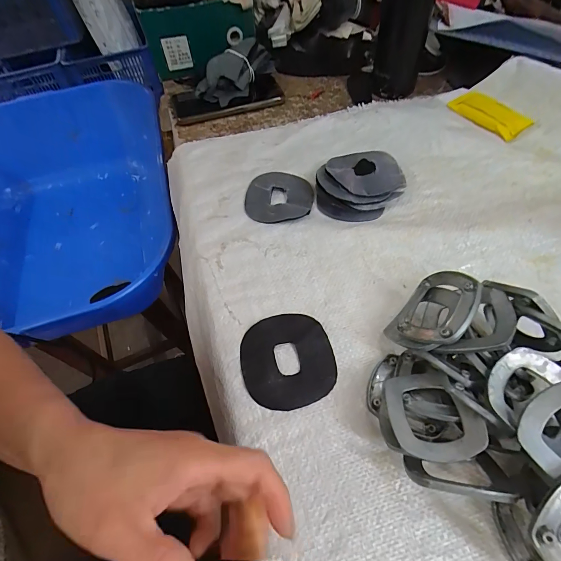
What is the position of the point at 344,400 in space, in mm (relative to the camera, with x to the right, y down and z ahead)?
(50, 95, 263)

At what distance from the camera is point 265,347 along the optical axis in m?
0.288

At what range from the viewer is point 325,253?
13.67 inches

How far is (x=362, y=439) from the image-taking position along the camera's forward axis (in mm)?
247

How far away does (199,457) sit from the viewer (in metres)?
0.174

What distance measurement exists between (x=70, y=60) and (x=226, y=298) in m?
1.662

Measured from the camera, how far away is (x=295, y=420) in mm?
256

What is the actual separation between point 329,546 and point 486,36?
62.9 cm

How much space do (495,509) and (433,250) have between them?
8.48 inches

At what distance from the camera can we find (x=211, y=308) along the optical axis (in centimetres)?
31.9

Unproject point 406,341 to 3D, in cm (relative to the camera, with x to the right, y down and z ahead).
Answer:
(9.6, 4.7, 25.5)

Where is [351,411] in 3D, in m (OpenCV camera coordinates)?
(0.055, 0.102, 0.258)

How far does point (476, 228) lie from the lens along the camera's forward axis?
0.342 metres

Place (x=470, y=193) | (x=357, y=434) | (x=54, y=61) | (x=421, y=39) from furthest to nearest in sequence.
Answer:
1. (x=54, y=61)
2. (x=421, y=39)
3. (x=470, y=193)
4. (x=357, y=434)

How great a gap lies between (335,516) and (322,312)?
0.156 metres

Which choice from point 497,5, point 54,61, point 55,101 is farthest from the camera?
point 54,61

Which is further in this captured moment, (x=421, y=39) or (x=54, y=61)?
(x=54, y=61)

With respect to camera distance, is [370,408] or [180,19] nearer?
[370,408]

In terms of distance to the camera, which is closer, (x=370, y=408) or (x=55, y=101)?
(x=370, y=408)

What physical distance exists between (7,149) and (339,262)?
0.846 metres

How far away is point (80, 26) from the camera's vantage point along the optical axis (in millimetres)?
1512

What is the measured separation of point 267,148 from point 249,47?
237mm

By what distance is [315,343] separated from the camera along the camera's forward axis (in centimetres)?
29.0
